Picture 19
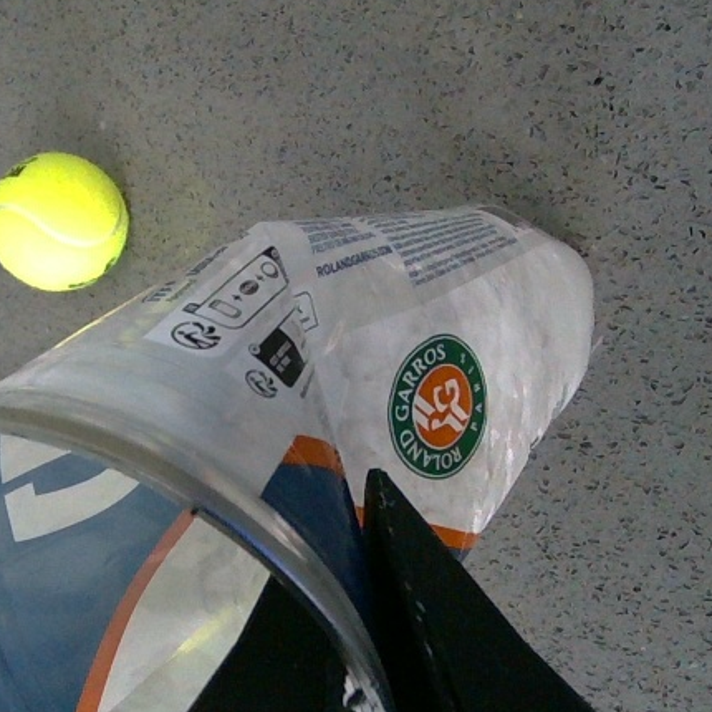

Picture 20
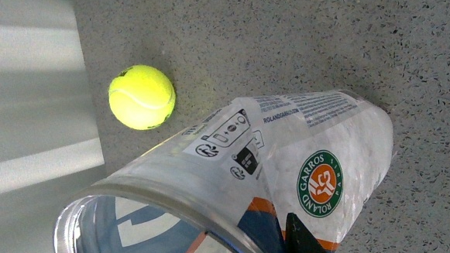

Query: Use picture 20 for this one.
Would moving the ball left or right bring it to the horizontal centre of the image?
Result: Right
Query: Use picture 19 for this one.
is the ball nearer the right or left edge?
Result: Left
